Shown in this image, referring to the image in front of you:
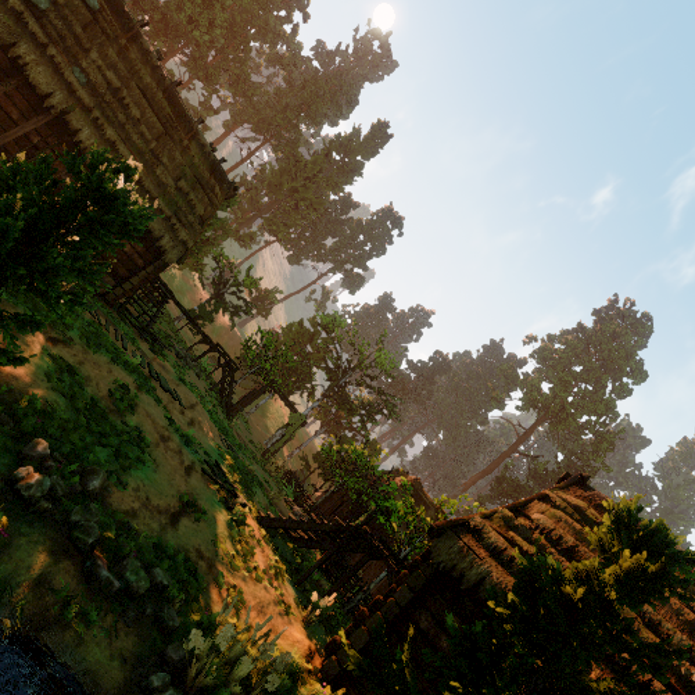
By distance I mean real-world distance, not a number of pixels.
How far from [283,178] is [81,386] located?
50.8 metres

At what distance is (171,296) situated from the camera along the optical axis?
22.2 metres

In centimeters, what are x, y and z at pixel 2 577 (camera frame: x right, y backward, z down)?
(-390, -531, 261)

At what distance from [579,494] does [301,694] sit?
8.76 meters

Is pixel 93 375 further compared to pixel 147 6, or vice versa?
pixel 147 6

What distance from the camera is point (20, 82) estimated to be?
46.5ft

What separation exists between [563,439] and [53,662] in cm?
7573

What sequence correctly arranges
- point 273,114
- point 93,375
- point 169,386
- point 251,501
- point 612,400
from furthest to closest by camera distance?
point 612,400, point 273,114, point 169,386, point 251,501, point 93,375

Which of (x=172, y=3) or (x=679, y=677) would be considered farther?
(x=172, y=3)

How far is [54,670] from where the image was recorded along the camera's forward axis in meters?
5.34

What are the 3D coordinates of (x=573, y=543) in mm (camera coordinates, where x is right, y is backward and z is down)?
(5081, -9779, 4354)

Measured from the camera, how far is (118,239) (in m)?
5.09

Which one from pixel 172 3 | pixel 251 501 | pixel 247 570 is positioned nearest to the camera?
pixel 247 570

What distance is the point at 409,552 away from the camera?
49.2ft

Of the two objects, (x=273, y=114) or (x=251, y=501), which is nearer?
(x=251, y=501)

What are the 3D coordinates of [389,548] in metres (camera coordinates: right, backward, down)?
(1.22, -12.57, 5.63)

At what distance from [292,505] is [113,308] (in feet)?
39.8

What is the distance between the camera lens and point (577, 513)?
1125 cm

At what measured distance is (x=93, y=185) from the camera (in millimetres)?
4887

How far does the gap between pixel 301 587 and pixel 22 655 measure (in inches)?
289

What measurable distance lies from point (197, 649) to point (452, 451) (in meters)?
71.0

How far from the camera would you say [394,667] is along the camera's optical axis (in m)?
6.04

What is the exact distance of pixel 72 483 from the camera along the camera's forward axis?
679 centimetres
